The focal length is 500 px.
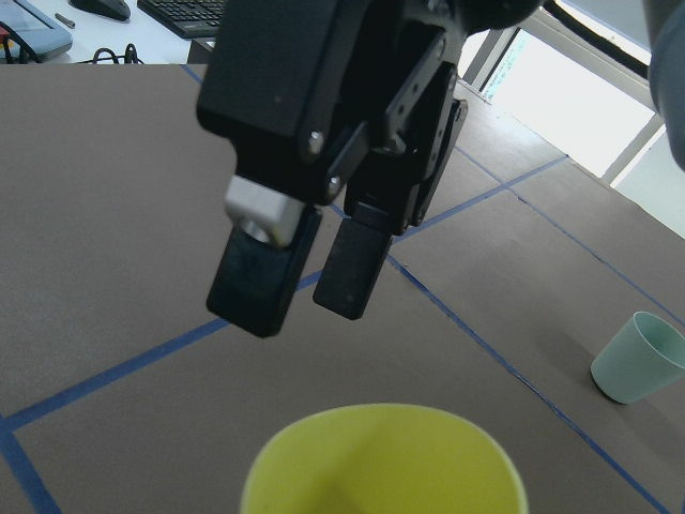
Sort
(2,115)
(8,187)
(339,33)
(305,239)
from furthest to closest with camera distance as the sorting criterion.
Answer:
(2,115) → (8,187) → (305,239) → (339,33)

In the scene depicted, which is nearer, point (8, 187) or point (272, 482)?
point (272, 482)

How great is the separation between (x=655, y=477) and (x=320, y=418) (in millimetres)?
471

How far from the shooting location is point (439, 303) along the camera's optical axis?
55.5cm

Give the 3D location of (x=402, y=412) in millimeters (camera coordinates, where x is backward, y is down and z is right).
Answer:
(-192, 59, 23)

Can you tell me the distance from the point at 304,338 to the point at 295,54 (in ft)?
1.14

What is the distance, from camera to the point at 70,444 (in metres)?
0.30

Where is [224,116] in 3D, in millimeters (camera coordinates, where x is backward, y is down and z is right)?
(-115, -33, -27)

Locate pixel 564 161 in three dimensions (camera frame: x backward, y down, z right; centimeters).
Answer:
(-112.7, -22.2, 50.4)

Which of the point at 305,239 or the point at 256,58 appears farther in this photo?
the point at 305,239

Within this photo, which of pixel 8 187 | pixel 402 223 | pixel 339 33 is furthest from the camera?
pixel 8 187

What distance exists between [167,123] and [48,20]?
0.40 meters

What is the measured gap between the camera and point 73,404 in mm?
317

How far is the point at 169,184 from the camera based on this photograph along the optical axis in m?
0.51

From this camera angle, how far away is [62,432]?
0.30m

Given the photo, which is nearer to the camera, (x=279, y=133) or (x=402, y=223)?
(x=279, y=133)

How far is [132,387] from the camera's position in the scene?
0.34 meters

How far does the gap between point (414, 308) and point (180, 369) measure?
0.26 meters

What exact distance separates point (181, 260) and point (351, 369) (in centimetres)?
17.9

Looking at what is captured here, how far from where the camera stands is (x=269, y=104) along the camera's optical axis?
11.2 cm

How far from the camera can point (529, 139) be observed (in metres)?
1.14

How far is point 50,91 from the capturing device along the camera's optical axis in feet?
1.77

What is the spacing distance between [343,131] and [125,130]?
0.48 m
